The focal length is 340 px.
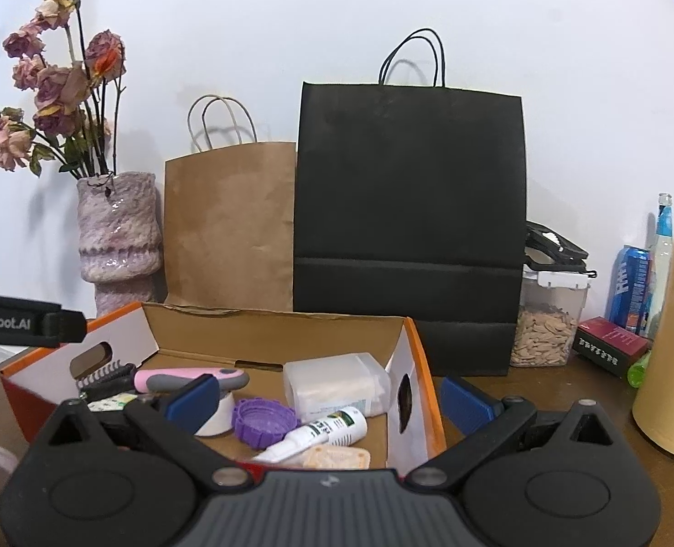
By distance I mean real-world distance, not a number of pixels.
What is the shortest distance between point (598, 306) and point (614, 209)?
16.7 centimetres

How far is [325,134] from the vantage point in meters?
0.349

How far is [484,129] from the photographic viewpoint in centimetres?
32.4

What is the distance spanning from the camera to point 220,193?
41.6cm

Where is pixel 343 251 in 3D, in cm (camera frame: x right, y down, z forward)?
(0.7, -2.4, 36.3)

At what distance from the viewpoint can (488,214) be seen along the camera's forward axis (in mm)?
336

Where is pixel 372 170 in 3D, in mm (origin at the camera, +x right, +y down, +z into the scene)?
(38, -110, 349)

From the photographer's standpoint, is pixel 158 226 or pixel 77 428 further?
pixel 158 226

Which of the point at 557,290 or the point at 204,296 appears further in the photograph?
the point at 204,296

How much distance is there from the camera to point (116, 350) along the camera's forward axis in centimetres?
31.8

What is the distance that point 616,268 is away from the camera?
432 mm

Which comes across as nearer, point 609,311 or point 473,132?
point 473,132

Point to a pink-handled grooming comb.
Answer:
[184,379]

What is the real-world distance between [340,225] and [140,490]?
0.331m

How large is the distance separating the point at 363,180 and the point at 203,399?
0.292 meters

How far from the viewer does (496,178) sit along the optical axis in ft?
1.079

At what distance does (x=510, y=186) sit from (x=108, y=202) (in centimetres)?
49.5

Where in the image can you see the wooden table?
[531, 392]

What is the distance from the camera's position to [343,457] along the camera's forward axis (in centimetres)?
18.6
